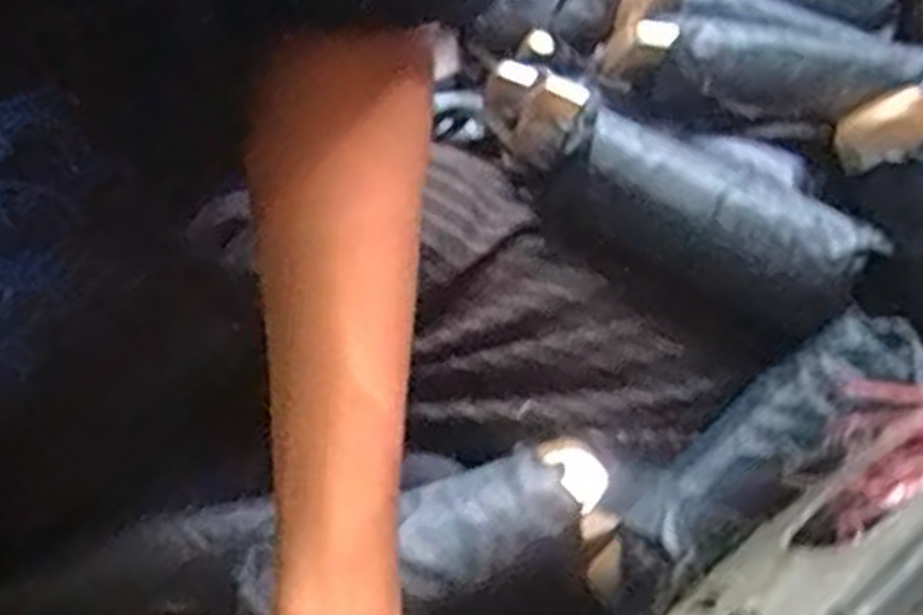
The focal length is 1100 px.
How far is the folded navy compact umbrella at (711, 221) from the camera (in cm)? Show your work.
Endpoints: (485, 113), (852, 293)
Physical span ≈ 20.1 cm
Span in pixels = √((852 − 485)² + (293 − 113)²) = 409 px
Depth = focal length × physical span / span in pixels = 1100 × 20.1 / 409 = 54.1 cm
